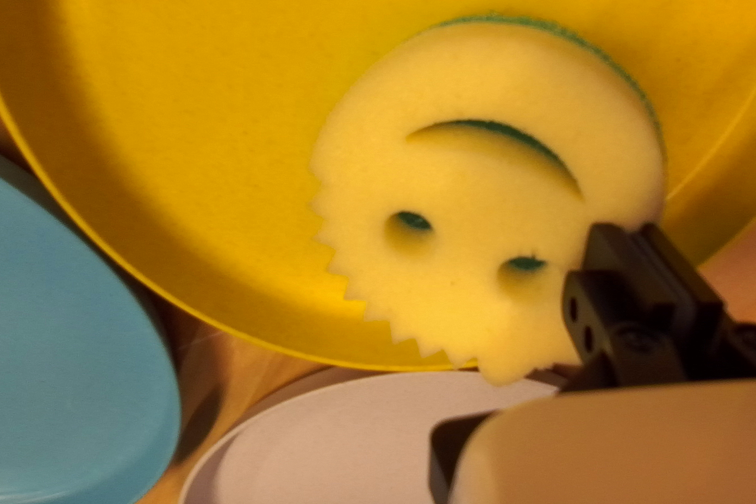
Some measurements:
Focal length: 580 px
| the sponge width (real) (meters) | 0.077 |
